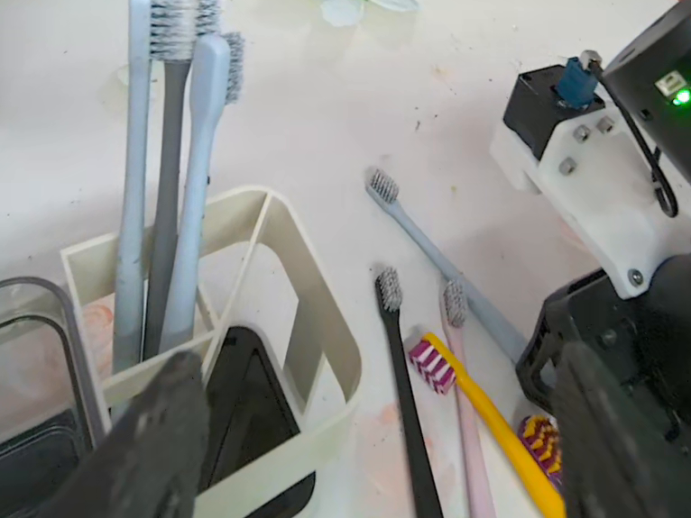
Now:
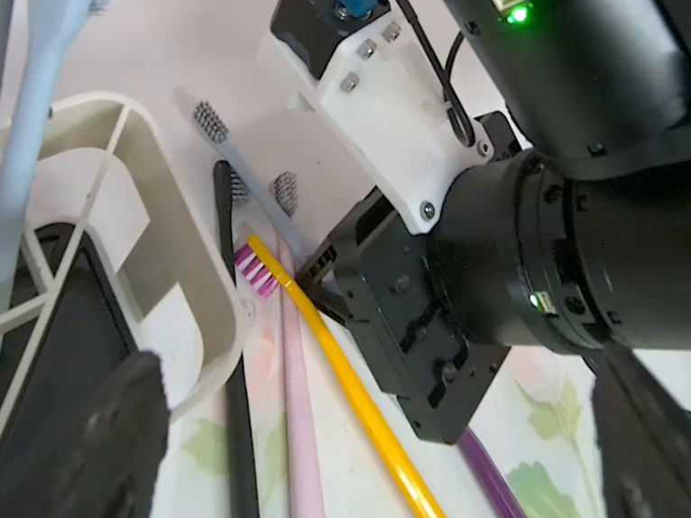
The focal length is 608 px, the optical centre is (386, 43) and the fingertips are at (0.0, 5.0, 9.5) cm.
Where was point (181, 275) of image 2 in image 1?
[325, 344]
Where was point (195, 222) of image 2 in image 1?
[334, 298]
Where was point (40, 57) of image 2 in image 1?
[198, 134]
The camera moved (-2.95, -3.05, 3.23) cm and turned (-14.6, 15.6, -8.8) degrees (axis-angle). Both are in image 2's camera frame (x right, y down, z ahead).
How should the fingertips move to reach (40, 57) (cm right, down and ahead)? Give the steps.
Same point in image 1: (198, 134)
Lens distortion: small
Without the rotation = (198, 134) rotated by (14.6, -15.6, 8.8) degrees = (-7, -69)
Disparity in y = -69 - 57 = -126 px
Pixels from centre = -69 - 43 = -112 px
Depth = (focal length * move down - pixels from centre * move ahead) / disparity = (608 * (-3.05) - (-112) * 3.23) / (-126) = (-1854.4 - (-361.76)) / (-126) = -1492.64 / (-126) = 11.8 cm
Right of the camera = (x - centre x) * depth / focal length = (40 - 386) * 11.8 / 608 = -6.7 cm
Down from the camera = (y - centre y) * depth / focal length = (57 - 43) * 11.8 / 608 = 0.3 cm
Offset = (right, down, depth) - fingertips = (-6.7, 0.3, 11.8) - (0.0, 5.0, 9.5) = (-6.7, -4.7, 2.3) cm
Between the fingers? no
